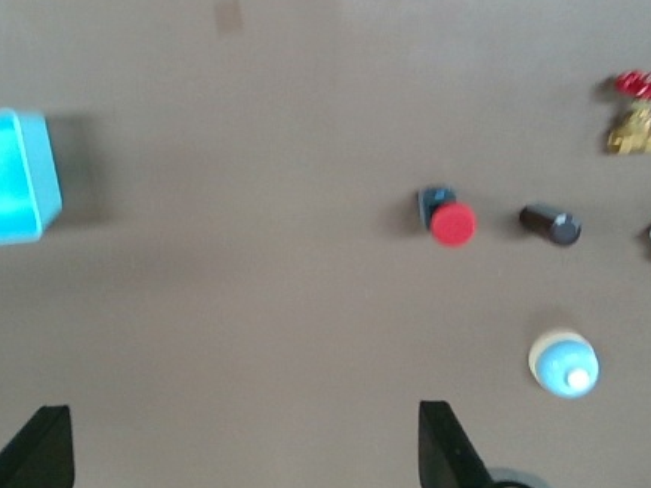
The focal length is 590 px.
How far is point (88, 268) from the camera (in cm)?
58.8
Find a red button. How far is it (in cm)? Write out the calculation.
Position in the image: (453, 219)
Opposite edges: (431, 224), (475, 224)
Span in pixels = 475 − 431 = 44 px
Actual span ≈ 3.7 cm
Depth = focal length × actual span ÷ span in pixels = 590 × 3.7 ÷ 44 = 49.6 cm
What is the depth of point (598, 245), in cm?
58.2
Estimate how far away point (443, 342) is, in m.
0.606
